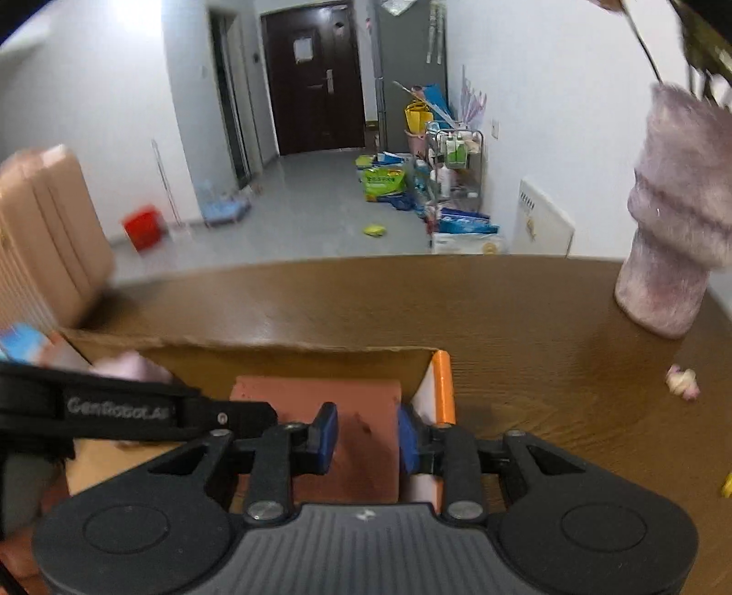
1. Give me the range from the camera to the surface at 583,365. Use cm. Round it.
23 cm
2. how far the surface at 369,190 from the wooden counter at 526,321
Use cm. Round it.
238 cm
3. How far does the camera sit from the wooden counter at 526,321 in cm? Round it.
27 cm
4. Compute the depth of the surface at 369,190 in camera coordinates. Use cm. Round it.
241 cm
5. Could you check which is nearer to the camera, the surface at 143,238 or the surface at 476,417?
The surface at 476,417
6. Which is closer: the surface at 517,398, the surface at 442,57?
The surface at 517,398
